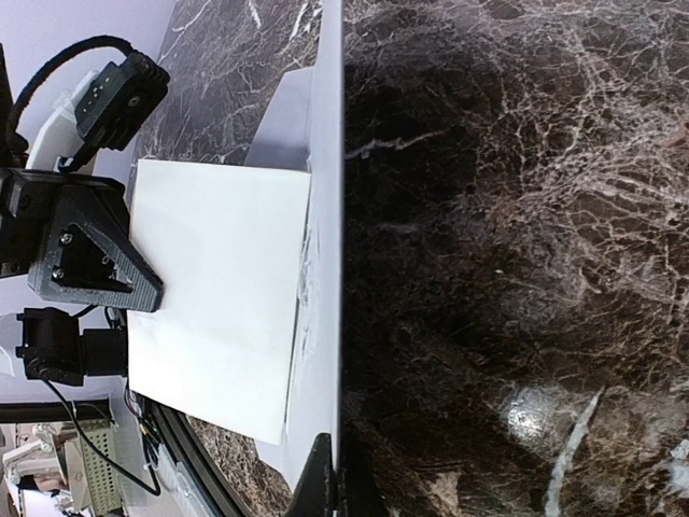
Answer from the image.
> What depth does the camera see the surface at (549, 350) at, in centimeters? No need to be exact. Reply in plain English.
The surface at (549, 350) sits 9 centimeters from the camera.
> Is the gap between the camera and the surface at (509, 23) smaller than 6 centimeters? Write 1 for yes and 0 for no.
0
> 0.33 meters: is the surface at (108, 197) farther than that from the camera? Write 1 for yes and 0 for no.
0
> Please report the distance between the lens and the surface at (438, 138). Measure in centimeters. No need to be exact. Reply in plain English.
The distance from the camera to the surface at (438, 138) is 12 centimeters.
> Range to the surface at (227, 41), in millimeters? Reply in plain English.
From where the picture was taken, the surface at (227, 41) is about 265 millimeters away.
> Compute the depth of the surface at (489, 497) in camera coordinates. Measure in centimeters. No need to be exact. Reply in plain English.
Along the camera's viewing axis, the surface at (489, 497) is 10 centimeters out.
